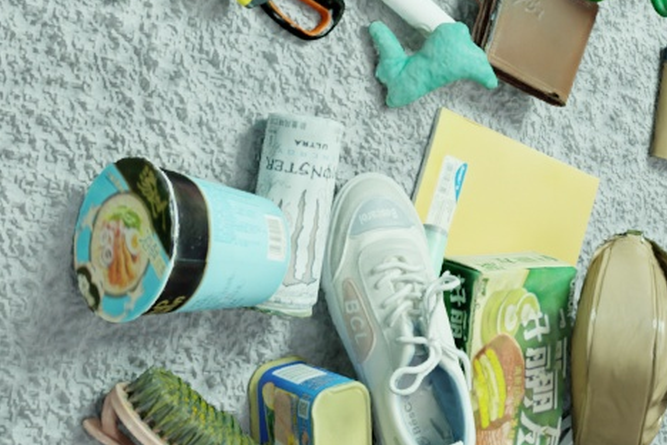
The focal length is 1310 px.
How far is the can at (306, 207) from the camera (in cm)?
97.5
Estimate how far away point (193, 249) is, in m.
0.849
